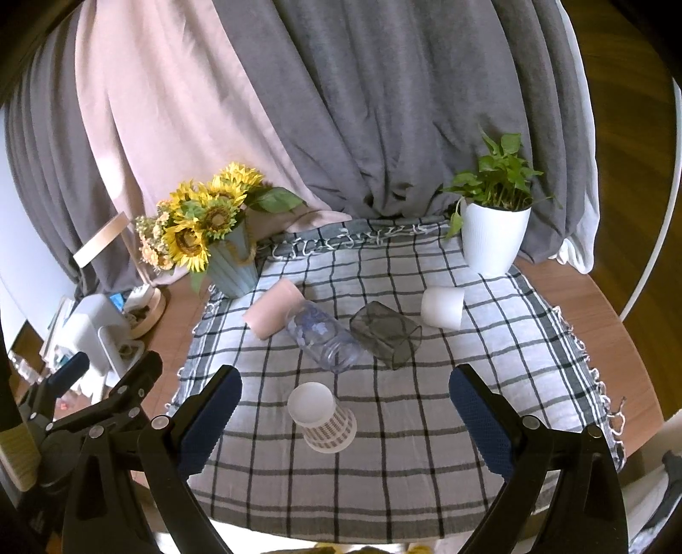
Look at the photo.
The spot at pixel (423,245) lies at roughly 0.575 metres from the camera.
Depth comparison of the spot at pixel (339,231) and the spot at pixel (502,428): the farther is the spot at pixel (339,231).
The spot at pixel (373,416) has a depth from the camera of 0.321 metres.
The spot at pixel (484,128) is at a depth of 0.384 metres.
